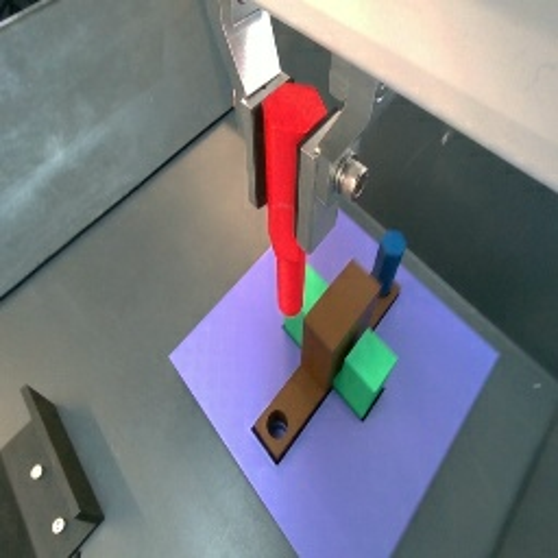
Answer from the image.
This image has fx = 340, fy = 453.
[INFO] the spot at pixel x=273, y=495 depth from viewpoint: 282 millimeters
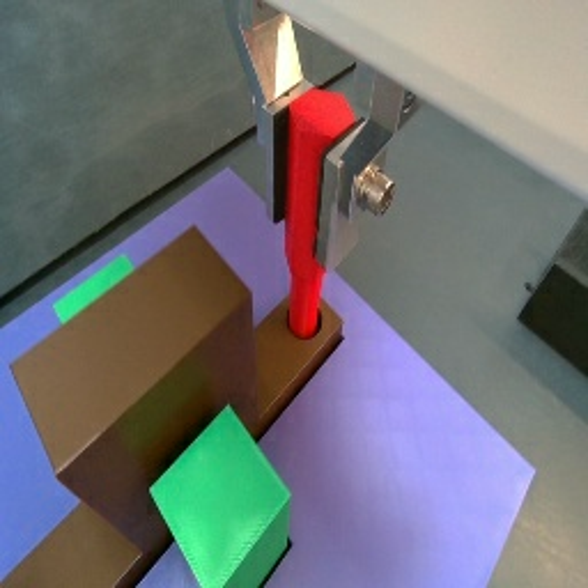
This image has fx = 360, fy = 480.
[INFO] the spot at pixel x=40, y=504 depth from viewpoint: 151 millimeters
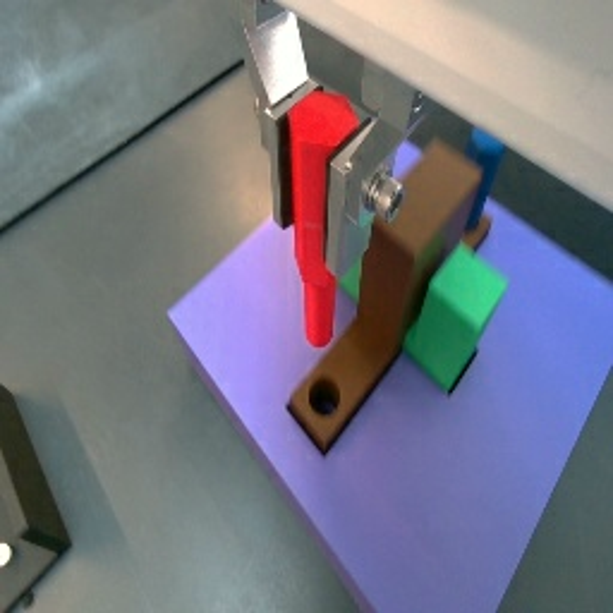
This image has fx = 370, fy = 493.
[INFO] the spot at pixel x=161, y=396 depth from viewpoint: 293 millimeters
